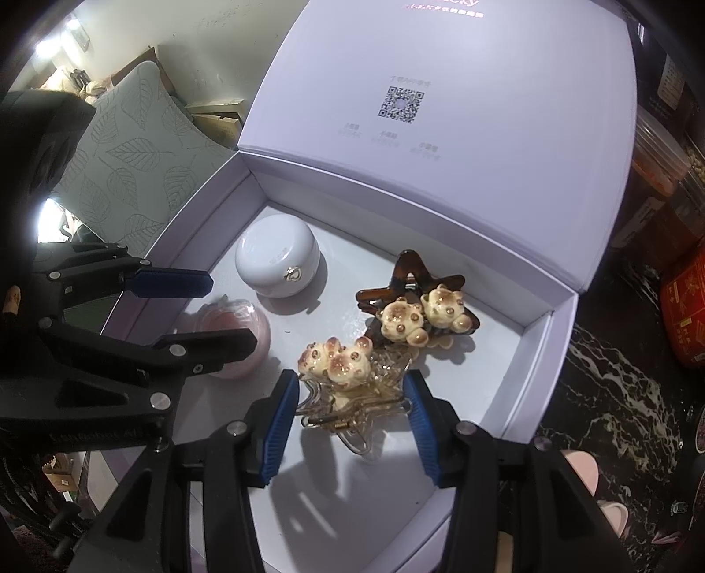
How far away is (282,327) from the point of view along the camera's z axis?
0.165 metres

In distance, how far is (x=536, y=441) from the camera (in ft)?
0.206

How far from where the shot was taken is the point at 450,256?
131mm

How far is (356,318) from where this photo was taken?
0.159 m

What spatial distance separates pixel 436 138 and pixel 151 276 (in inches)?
6.53

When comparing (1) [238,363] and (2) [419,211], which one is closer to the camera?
(2) [419,211]

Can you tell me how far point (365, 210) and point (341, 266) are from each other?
0.043 meters

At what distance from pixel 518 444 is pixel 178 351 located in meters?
0.126

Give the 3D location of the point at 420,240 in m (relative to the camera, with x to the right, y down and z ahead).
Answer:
(0.037, -0.034, 0.136)

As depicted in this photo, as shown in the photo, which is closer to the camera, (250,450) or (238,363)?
(250,450)

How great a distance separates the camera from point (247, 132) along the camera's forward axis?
0.151 metres

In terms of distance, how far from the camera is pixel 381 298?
12.6 centimetres

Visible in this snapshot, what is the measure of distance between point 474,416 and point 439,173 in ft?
0.406

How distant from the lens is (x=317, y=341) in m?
0.158

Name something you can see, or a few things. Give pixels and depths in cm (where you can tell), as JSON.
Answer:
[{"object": "worktop", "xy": [617, 387]}, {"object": "raised lid", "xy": [440, 88], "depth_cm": 9.1}, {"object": "brown star clip", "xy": [414, 304], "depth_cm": 11.7}, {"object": "clear star-shaped hair clip", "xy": [347, 392]}, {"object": "open white box", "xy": [541, 374], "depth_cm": 9.0}]

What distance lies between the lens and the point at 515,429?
8.6 centimetres

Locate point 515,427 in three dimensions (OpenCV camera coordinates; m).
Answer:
(0.067, 0.049, 0.087)

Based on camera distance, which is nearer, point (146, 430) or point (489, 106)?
point (146, 430)
